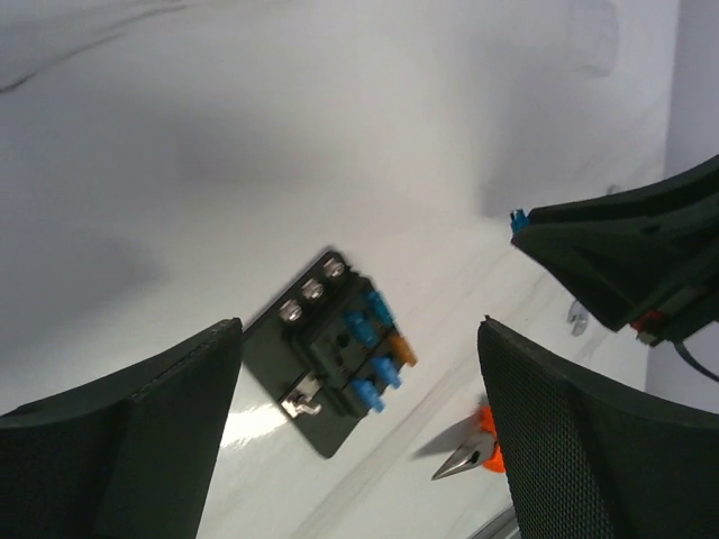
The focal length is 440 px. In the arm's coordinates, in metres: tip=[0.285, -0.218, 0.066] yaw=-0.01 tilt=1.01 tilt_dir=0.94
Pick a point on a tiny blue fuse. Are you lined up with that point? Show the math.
Tiny blue fuse: pixel (373, 298)
Spot straight below the gripper: (248, 299)
Offset right in the picture ≈ 0.048 m
Offset up in the picture ≈ -0.001 m
Picture right, in the arm's axes = (cos(yaw), sin(yaw)) = (cos(-0.01), sin(-0.01)) = (1.000, -0.010)
Picture up, in the arm's axes = (-sin(yaw), cos(yaw)) = (0.010, 1.000)
Move = offset right × picture right + offset up × picture up = 0.048 × (1.000, -0.010) + (-0.001) × (0.010, 1.000) = (0.048, -0.001) m
New position = tip + move = (0.285, -0.218) + (0.048, -0.001) = (0.333, -0.219) m
Distance to move = √(0.048² + (-0.001)²) = 0.048 m
Lined up (within 0.02 m)? 0.048 ≥ 0.02, so no
